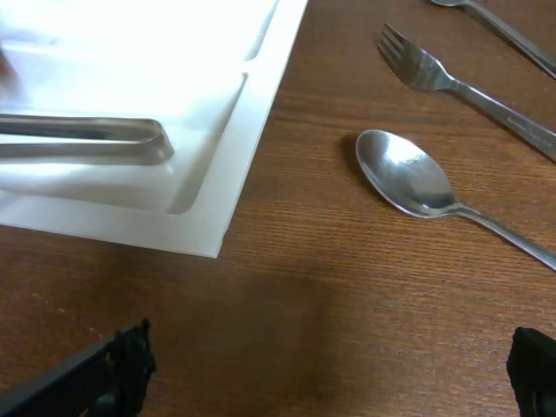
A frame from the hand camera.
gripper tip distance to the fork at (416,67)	0.229 meters
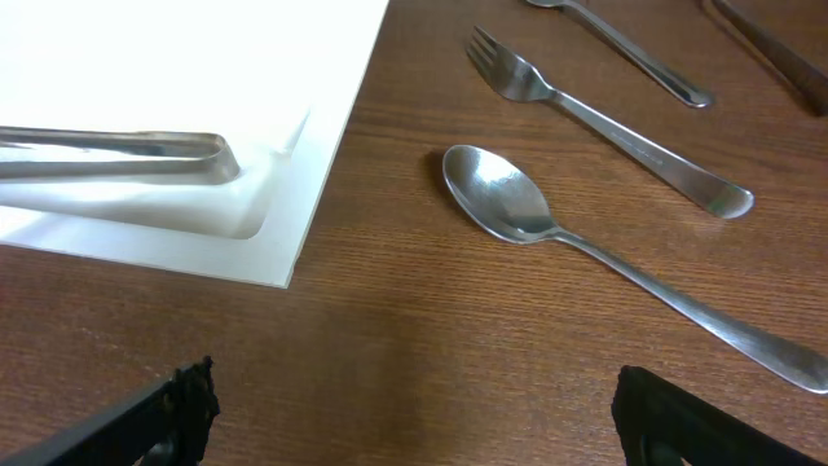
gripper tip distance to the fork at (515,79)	0.227 meters
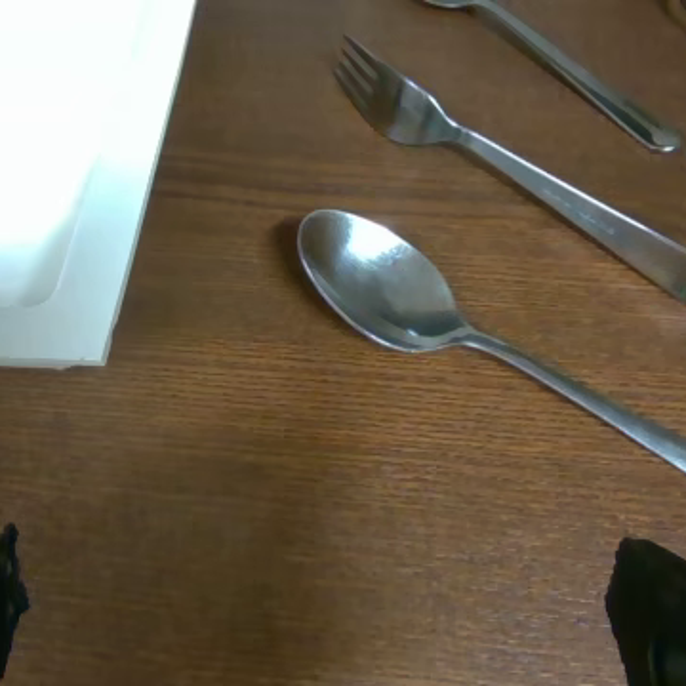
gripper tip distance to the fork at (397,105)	0.225 meters
